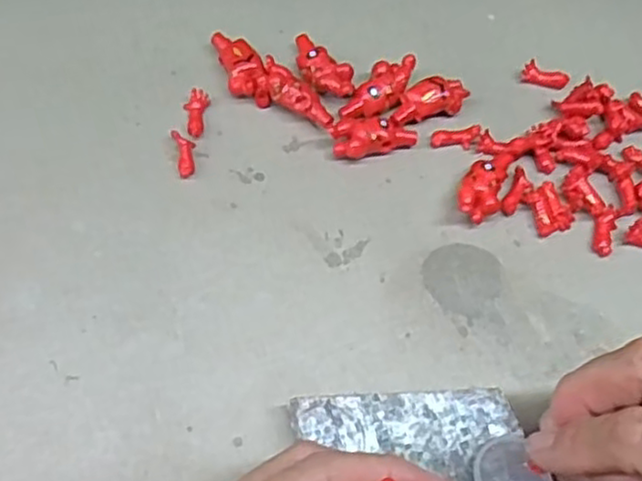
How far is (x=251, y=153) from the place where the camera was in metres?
0.324

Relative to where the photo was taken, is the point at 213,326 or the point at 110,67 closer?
the point at 213,326

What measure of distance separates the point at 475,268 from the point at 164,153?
148mm

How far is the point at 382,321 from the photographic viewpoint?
0.296 metres

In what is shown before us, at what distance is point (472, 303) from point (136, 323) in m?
0.141

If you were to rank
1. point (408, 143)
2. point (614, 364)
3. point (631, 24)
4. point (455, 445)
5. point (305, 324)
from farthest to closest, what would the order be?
point (631, 24) > point (408, 143) > point (305, 324) > point (455, 445) > point (614, 364)

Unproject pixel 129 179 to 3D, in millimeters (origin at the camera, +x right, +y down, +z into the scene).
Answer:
(-85, -27, 310)

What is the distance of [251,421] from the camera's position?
27.4 centimetres

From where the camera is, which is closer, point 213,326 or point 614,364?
point 614,364

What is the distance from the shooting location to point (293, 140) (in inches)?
12.97

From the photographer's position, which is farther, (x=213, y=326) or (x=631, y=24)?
(x=631, y=24)

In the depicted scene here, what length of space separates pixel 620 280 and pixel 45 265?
0.246m

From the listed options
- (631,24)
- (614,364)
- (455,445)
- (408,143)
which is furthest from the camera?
(631,24)

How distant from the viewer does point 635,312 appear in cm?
31.0

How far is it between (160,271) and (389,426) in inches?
4.44

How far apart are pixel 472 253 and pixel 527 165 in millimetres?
57

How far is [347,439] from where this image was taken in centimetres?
25.8

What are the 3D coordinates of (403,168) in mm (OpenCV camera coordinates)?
(38, -34, 331)

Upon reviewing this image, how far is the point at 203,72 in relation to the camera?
339 mm

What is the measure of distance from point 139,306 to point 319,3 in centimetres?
18.7

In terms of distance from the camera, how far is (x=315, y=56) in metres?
0.338

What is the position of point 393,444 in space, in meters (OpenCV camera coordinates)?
(0.026, 0.074, 0.259)

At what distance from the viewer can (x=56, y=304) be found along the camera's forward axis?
0.914 feet
